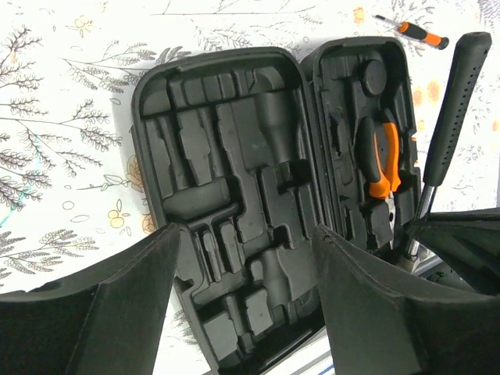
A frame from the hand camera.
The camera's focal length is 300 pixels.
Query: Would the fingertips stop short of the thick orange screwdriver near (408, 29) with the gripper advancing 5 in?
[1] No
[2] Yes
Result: [2]
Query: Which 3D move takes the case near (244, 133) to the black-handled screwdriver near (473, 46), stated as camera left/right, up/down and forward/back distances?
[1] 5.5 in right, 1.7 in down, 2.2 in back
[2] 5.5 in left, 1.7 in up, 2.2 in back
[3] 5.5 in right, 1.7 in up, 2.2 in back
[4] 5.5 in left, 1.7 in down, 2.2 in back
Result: [3]
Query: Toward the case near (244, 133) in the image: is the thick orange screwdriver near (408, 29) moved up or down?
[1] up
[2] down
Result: [2]
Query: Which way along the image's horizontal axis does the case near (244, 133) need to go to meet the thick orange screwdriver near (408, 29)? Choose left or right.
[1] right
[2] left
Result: [1]
